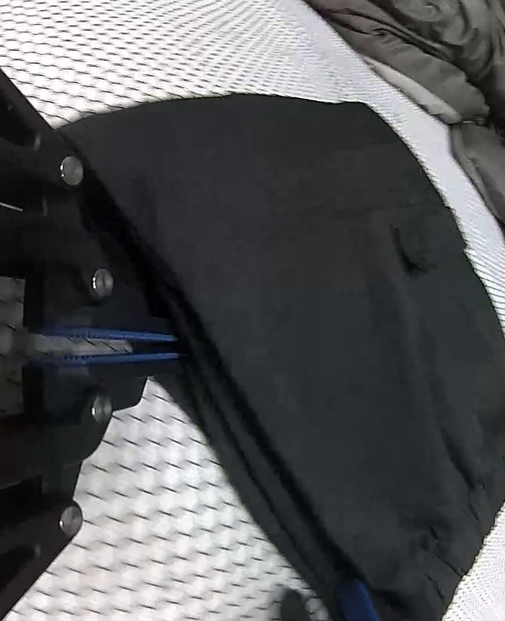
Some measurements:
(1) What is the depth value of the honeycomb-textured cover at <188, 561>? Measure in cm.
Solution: 12.5 cm
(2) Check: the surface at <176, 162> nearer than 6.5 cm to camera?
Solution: no
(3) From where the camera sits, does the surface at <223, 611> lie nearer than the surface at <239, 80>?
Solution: yes
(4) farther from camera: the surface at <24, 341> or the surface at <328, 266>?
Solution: the surface at <328, 266>
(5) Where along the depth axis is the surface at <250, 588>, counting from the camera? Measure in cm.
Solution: 13.3 cm
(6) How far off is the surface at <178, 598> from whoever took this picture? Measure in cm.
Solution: 11.6 cm
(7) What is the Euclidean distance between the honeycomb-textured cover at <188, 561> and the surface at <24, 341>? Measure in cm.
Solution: 11.3 cm
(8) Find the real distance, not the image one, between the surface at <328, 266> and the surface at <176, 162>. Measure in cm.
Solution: 8.4 cm
